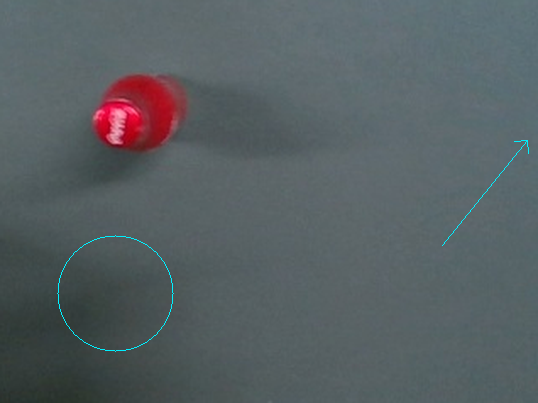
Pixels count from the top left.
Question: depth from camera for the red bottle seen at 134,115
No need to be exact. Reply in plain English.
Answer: Somewhere near 389 millimeters.

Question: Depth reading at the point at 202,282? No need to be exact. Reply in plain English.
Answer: The depth is 583 millimeters.

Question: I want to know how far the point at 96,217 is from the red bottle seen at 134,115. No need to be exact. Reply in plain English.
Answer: It comes to 200 millimeters.

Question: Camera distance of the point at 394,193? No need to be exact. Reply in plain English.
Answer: Estimated at 579 millimeters.

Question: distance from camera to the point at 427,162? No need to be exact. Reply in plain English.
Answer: 575 millimeters, roughly.

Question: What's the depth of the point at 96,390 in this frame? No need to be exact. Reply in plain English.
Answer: About 597 millimeters from the camera.

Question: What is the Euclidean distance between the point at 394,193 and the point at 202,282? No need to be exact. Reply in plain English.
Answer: Around 187 millimeters.

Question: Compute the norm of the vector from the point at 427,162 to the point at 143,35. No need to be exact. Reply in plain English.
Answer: The distance is about 259 millimeters.

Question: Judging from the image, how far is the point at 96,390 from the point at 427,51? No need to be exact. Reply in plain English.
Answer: Straight line: 421 millimeters.

